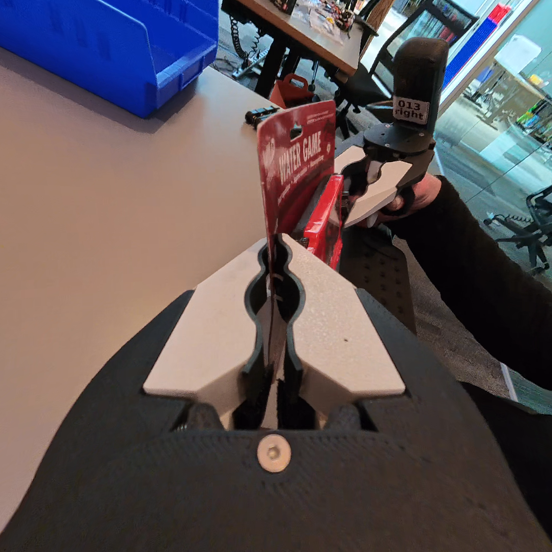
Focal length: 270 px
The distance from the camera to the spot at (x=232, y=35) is 5.3 ft.
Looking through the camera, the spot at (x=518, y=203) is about 11.1 ft away.
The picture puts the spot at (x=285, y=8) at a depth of 3.9 ft.
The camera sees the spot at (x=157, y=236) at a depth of 0.9 ft.
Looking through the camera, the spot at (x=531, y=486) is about 0.8 ft away.
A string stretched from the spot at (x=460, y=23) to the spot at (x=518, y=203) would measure 8.8 ft.
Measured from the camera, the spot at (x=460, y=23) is 5.3 ft away.
